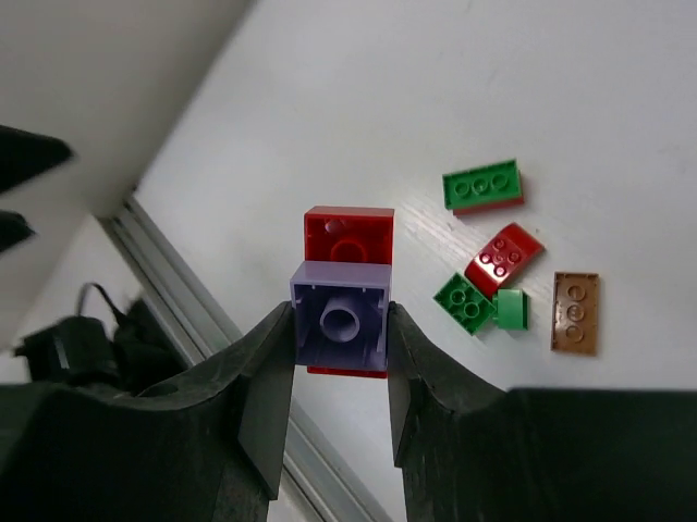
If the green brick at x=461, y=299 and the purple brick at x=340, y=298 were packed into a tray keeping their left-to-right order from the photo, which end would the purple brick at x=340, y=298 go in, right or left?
left
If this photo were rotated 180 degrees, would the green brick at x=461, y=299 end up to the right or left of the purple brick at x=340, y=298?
left
